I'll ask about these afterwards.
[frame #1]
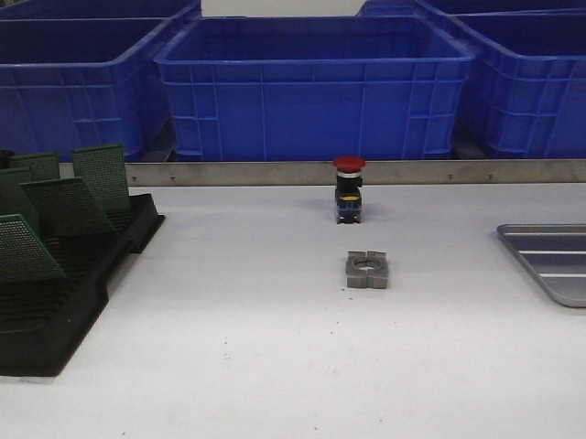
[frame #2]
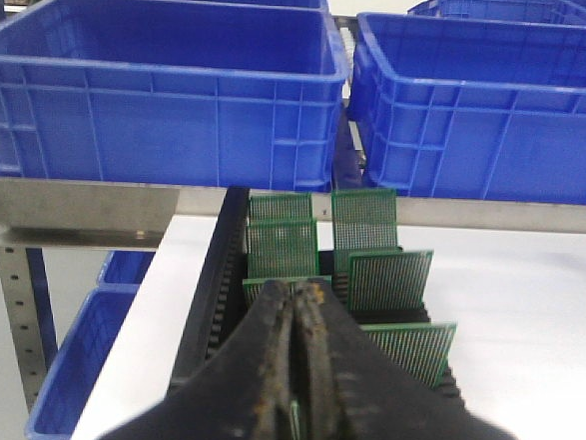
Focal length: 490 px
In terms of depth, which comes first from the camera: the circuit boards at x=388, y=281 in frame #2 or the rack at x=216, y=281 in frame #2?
The rack.
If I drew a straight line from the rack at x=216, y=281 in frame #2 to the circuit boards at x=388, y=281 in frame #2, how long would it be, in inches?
About 5.6 inches.
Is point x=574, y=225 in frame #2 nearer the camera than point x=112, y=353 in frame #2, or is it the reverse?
Point x=112, y=353 in frame #2.
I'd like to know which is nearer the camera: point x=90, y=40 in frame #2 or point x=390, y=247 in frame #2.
Point x=390, y=247 in frame #2.
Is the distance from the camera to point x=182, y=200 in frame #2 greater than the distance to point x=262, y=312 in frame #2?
Yep.
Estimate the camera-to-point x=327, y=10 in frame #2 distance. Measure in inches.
About 31.2 inches.
